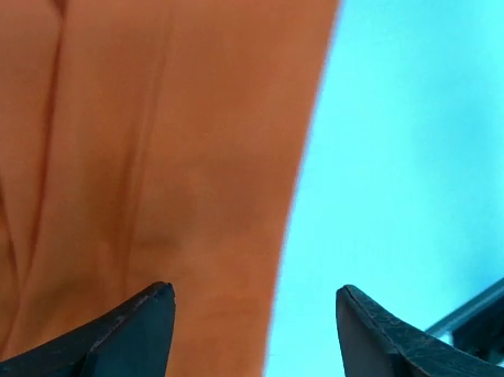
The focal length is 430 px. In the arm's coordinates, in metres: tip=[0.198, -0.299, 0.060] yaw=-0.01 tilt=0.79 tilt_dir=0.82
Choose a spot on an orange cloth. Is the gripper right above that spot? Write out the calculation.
Orange cloth: at (111, 122)
Where the gripper would land: (192, 249)
Error right in the image ~ -0.029 m
Error up in the image ~ 0.056 m
Image right, in the arm's axes = (cos(yaw), sin(yaw)) = (cos(-0.01), sin(-0.01)) = (1.000, -0.010)
Image up, in the arm's axes = (-sin(yaw), cos(yaw)) = (0.010, 1.000)
Move = error right * image right + error up * image up = -0.029 * (1.000, -0.010) + 0.056 * (0.010, 1.000) = (-0.028, 0.056) m
Target = tip + move = (0.198, -0.299) + (-0.028, 0.056) = (0.170, -0.243) m
Distance to move = sqrt((-0.028)**2 + 0.056**2) = 0.063 m
Lined up (within 0.02 m)? 0.063 >= 0.02, so no
